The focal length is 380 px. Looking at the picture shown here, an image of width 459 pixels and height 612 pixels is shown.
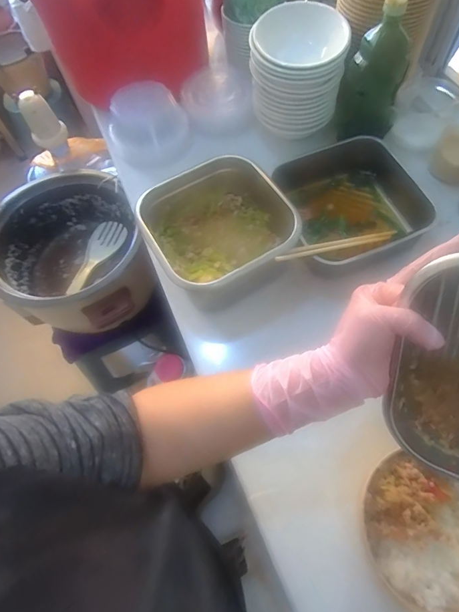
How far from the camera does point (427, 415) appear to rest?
0.343 metres

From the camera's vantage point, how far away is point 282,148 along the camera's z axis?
68.2 cm

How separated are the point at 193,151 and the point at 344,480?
0.566 meters

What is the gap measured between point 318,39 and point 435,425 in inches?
21.24

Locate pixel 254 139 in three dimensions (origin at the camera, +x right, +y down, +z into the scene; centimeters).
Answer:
(4.6, -31.3, 68.6)

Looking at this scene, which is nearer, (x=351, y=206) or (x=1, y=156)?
(x=351, y=206)

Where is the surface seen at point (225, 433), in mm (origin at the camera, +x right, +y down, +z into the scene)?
(-3, 109, 335)

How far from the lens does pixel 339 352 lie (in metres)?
0.289

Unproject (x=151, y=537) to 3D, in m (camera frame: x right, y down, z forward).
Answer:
(-0.052, 0.157, 0.271)

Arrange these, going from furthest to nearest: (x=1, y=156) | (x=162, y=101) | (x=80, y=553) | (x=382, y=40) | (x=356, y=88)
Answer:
(x=1, y=156) > (x=162, y=101) > (x=356, y=88) > (x=382, y=40) > (x=80, y=553)

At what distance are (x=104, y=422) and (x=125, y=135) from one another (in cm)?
50.5

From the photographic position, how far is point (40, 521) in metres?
0.216

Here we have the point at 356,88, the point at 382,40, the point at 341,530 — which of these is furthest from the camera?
the point at 356,88

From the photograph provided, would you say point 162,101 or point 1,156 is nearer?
point 162,101

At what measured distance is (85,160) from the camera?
1.008 metres

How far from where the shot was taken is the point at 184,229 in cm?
58.6

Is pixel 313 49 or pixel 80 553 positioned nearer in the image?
pixel 80 553

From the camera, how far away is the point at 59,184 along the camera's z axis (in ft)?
2.947

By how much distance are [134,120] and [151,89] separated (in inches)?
2.34

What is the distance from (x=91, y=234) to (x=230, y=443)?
76.8cm

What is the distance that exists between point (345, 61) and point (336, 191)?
0.630ft

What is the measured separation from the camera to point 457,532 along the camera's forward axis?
380 mm

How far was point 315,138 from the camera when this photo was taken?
652 mm
